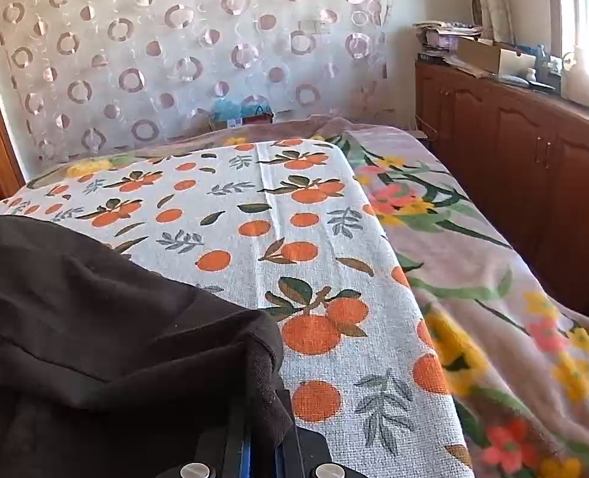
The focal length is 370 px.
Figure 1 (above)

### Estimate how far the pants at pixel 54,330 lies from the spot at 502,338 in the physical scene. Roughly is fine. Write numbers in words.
twenty-two inches

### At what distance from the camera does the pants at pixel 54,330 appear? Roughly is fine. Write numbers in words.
six inches

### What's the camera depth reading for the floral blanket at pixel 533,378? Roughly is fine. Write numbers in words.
seventeen inches

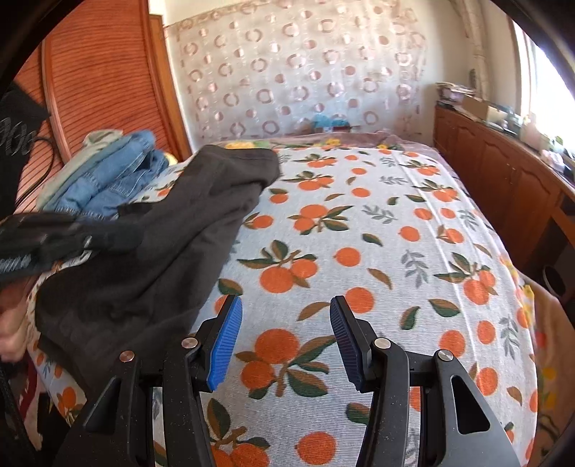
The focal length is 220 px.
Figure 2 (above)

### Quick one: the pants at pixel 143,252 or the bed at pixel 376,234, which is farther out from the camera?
the bed

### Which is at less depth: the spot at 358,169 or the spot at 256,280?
the spot at 256,280

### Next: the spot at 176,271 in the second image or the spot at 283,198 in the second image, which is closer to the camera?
the spot at 176,271 in the second image

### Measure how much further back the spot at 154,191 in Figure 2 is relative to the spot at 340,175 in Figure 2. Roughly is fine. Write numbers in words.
two inches

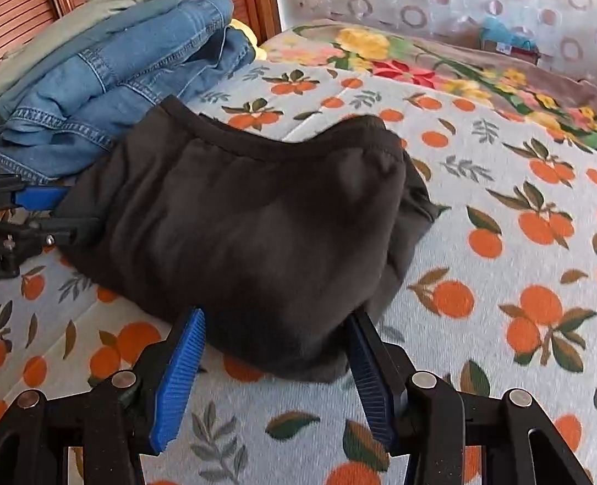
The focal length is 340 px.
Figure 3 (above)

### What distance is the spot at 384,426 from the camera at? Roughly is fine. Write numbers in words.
three inches

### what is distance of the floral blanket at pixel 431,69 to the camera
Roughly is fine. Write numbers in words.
thirty-five inches

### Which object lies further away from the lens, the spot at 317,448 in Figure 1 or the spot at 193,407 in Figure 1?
the spot at 193,407 in Figure 1

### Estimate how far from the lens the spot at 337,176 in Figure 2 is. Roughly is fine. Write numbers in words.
ten inches

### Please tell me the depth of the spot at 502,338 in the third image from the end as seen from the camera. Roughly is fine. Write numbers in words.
twenty inches

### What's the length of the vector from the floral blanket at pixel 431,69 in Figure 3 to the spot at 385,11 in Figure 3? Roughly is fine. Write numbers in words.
forty-one inches

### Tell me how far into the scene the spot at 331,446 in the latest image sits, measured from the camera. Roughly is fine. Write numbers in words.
five inches

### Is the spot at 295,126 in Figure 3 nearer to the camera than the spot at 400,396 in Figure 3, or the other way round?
the spot at 400,396 in Figure 3

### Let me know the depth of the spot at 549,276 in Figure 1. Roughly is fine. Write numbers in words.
forty-four inches

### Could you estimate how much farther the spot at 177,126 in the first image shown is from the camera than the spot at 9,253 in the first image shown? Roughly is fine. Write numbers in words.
seventy inches

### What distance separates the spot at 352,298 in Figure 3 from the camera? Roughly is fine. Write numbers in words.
five inches

